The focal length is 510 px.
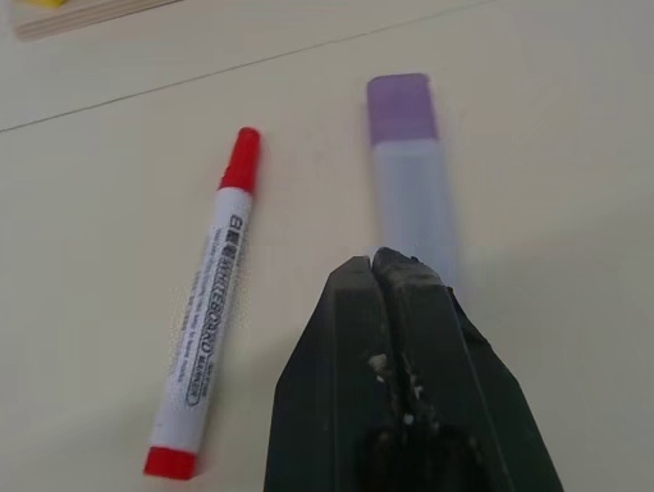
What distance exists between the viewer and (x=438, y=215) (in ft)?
0.610

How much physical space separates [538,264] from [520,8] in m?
0.149

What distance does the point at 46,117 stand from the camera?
256 millimetres

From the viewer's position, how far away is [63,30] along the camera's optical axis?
28.1cm

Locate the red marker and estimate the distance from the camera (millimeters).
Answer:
(201,333), 172 millimeters

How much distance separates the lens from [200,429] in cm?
16.4

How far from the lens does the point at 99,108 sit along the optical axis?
0.255 metres

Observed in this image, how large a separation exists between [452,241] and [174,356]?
0.108 m

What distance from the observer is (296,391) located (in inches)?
2.59

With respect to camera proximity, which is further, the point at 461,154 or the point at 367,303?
the point at 461,154

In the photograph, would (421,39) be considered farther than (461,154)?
Yes

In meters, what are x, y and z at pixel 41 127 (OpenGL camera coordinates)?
(-0.144, 0.060, -0.253)

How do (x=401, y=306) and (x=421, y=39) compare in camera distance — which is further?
(x=421, y=39)

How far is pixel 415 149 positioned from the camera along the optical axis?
196 mm

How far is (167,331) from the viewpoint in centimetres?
19.1

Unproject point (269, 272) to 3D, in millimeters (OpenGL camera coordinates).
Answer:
(-22, -10, -199)

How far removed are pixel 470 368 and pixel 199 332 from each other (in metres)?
0.124

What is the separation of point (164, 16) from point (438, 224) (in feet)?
0.675
